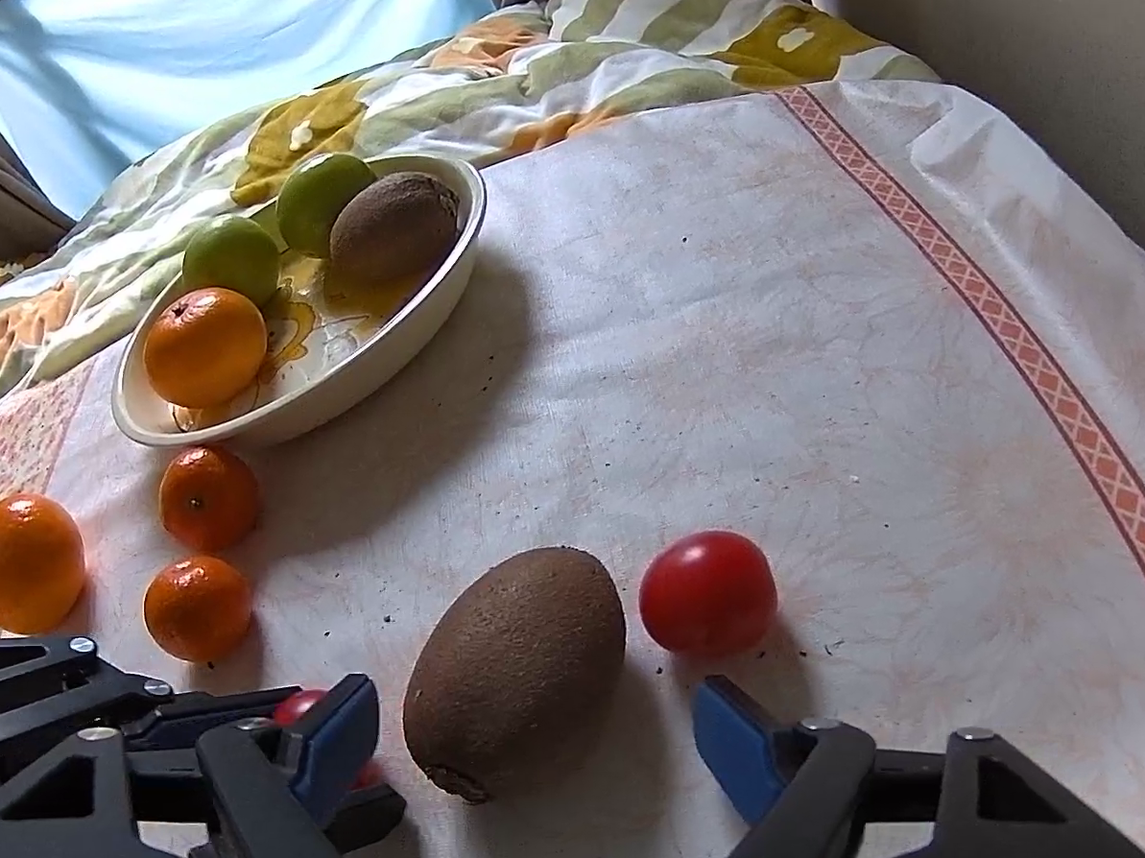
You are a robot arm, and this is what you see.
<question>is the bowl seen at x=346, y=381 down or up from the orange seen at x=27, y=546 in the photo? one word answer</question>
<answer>up</answer>
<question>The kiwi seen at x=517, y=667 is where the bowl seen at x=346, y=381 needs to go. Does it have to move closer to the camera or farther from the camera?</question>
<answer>closer</answer>
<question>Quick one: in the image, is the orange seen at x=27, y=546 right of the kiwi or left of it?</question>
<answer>left</answer>
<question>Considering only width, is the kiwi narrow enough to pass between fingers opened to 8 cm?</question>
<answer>yes</answer>
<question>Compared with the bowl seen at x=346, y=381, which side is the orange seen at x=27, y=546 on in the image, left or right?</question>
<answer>left</answer>
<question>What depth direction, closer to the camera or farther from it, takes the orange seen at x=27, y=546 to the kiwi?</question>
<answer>closer</answer>
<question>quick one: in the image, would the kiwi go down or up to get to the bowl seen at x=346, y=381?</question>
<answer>up</answer>
